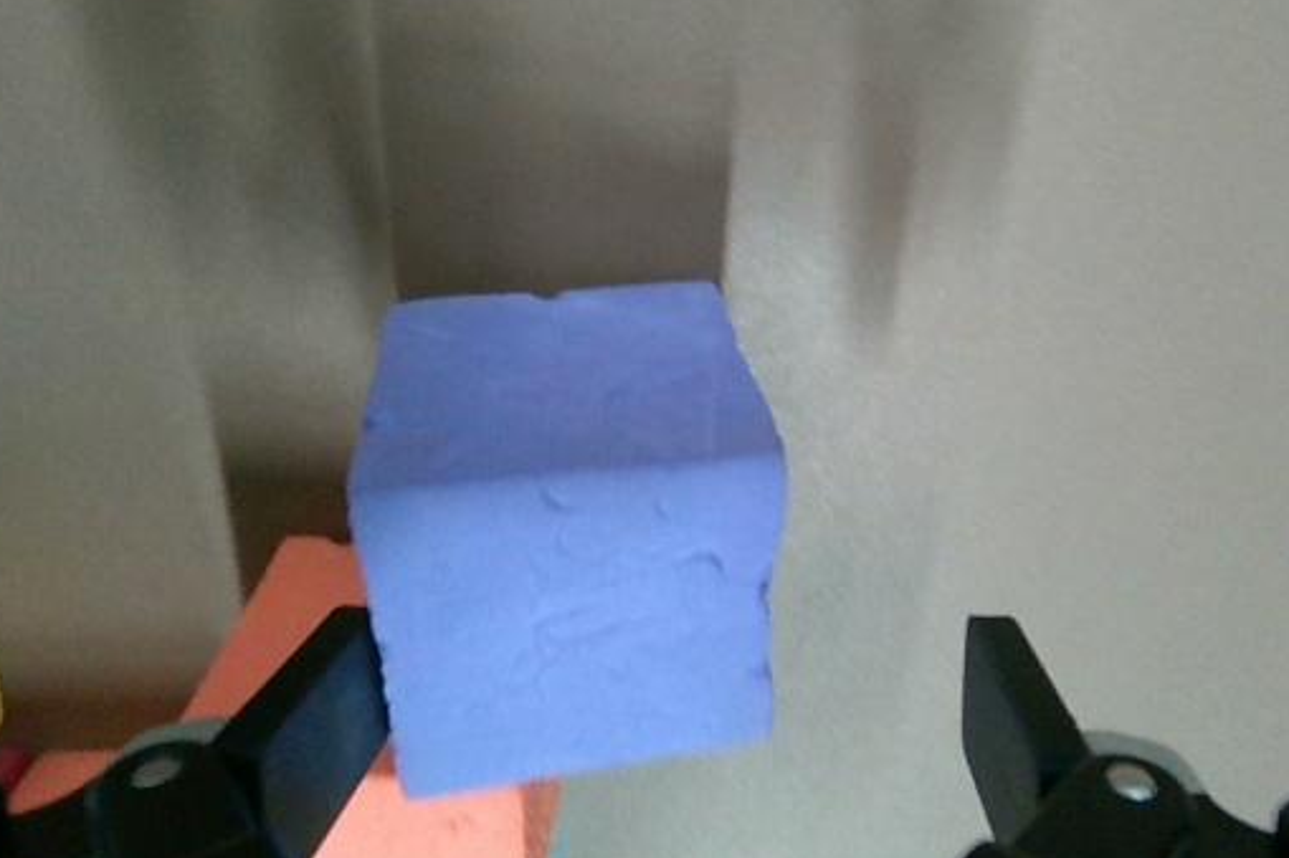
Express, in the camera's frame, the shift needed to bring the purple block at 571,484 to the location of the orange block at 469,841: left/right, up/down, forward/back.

0.025m to the left / 0.070m down / 0.042m forward.

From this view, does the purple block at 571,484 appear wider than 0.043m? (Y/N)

Y.

